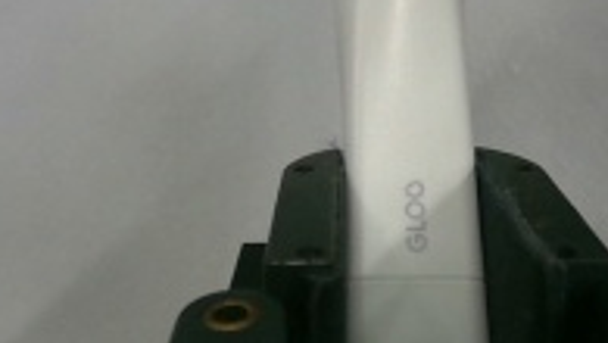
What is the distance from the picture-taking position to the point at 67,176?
0.535ft

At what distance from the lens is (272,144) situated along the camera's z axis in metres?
0.177

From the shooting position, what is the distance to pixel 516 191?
0.271 feet

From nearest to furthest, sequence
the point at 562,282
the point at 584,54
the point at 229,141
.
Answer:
1. the point at 562,282
2. the point at 229,141
3. the point at 584,54

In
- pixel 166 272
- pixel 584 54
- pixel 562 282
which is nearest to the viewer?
pixel 562 282

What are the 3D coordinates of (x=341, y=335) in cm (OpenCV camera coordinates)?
(0.4, 1.7, 7.2)

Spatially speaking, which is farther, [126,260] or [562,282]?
[126,260]

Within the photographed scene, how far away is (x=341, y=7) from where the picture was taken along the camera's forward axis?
97mm

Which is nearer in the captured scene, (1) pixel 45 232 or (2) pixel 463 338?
(2) pixel 463 338

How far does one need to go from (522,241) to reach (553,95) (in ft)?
0.462

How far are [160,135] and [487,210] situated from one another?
108 millimetres

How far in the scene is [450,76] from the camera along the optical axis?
0.090m

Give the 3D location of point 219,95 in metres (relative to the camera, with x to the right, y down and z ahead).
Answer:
(-0.022, -0.021, 0.183)

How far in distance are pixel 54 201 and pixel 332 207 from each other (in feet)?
0.318

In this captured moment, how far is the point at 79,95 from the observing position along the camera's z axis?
0.580 ft

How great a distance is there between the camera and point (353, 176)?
0.088 m

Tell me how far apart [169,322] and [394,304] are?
79mm

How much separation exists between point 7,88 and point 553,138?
148 millimetres

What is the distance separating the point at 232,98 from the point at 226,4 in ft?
0.119

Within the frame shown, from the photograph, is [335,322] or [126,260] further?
[126,260]

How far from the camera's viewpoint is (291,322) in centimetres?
7.2

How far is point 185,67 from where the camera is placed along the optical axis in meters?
0.187

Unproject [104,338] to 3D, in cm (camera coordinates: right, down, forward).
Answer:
(-4.1, 3.4, 14.3)
